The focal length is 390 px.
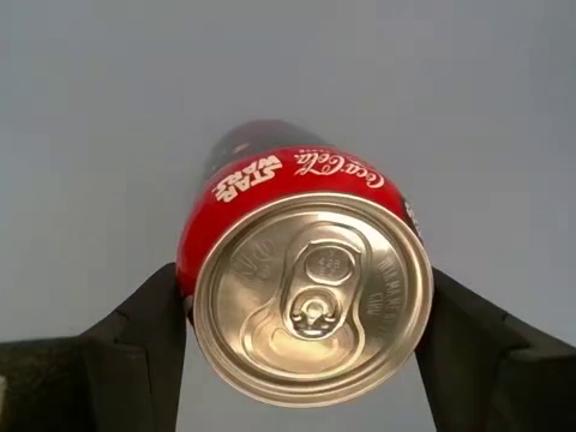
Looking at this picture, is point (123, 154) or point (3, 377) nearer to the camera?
point (3, 377)

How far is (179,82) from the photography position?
0.716 feet

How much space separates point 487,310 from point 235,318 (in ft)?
0.17

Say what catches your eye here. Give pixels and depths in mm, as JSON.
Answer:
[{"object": "red Coca-Cola can", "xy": [299, 180], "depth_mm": 86}]

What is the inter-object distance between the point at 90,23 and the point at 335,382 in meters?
0.23

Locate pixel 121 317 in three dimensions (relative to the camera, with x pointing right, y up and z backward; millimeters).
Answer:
(-31, -19, -70)

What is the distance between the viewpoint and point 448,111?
0.23 metres

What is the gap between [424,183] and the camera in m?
0.24

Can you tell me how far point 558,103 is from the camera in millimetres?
242

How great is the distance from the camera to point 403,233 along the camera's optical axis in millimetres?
88

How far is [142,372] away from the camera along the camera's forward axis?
0.216 feet

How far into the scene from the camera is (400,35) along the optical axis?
0.23 meters

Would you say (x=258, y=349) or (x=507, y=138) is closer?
(x=258, y=349)

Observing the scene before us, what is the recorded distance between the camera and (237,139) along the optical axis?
22.4 cm

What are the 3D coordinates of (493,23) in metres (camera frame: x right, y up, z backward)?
(0.119, 0.112, -0.231)

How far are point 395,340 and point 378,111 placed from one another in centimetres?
16.8

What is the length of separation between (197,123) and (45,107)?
88mm

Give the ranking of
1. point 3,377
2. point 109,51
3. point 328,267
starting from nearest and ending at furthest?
point 3,377, point 328,267, point 109,51
